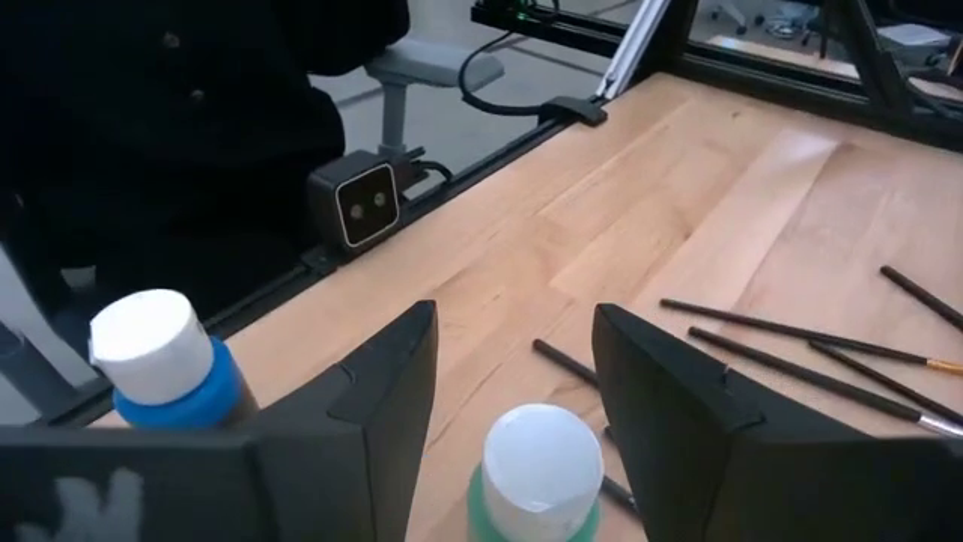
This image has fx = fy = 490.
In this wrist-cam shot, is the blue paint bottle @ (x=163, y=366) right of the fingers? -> No.
